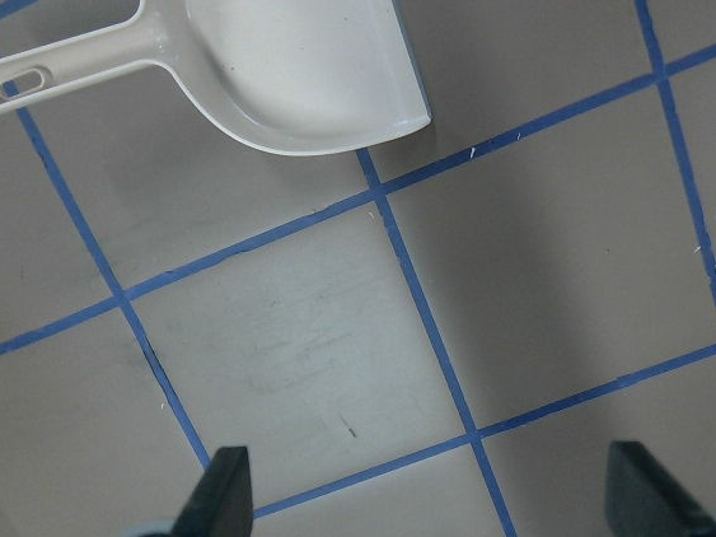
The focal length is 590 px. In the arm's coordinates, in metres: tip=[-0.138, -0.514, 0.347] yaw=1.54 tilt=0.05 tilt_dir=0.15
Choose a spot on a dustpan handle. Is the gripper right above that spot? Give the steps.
Dustpan handle: pixel (57, 69)
Where the gripper would land: (404, 245)
Offset right in the image ≈ -0.229 m
Offset up in the image ≈ 0.134 m
Image right, in the arm's axes = (cos(yaw), sin(yaw)) = (cos(1.54), sin(1.54)) = (0.031, 1.000)
Image up, in the arm's axes = (-sin(yaw), cos(yaw)) = (-1.000, 0.031)
Move = offset right × image right + offset up × image up = -0.229 × (0.031, 1.000) + 0.134 × (-1.000, 0.031) = (-0.141, -0.225) m
Target = tip + move = (-0.138, -0.514) + (-0.141, -0.225) = (-0.279, -0.739) m
Distance to move = √((-0.141)² + (-0.225)²) = 0.266 m
Lined up (within 0.02 m)? 0.266 ≥ 0.02, so no
